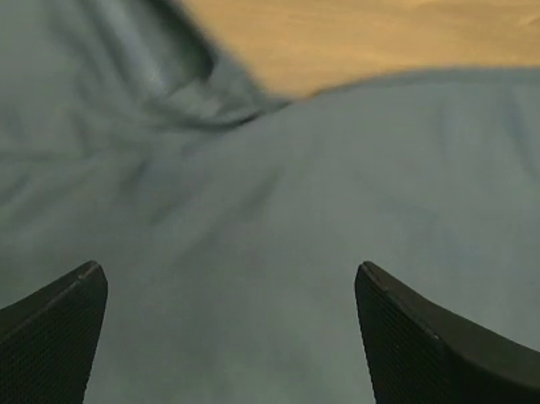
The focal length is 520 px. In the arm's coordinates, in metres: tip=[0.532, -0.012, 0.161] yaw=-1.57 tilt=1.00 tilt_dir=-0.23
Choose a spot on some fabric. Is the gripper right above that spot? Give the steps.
Fabric: pixel (81, 129)
Going straight down, the gripper lands at: (151, 264)
Error right in the image ≈ -0.038 m
Error up in the image ≈ 0.070 m
Image right, in the arm's axes = (cos(yaw), sin(yaw)) = (cos(-1.57), sin(-1.57)) = (0.001, -1.000)
Image up, in the arm's axes = (-sin(yaw), cos(yaw)) = (1.000, 0.001)
Move = error right × image right + error up × image up = -0.038 × (0.001, -1.000) + 0.070 × (1.000, 0.001) = (0.070, 0.038) m
New position = tip + move = (0.532, -0.012) + (0.070, 0.038) = (0.602, 0.026) m
Length of the move = √(0.070² + 0.038²) = 0.080 m
Lined up (within 0.02 m)? 0.080 ≥ 0.02, so no
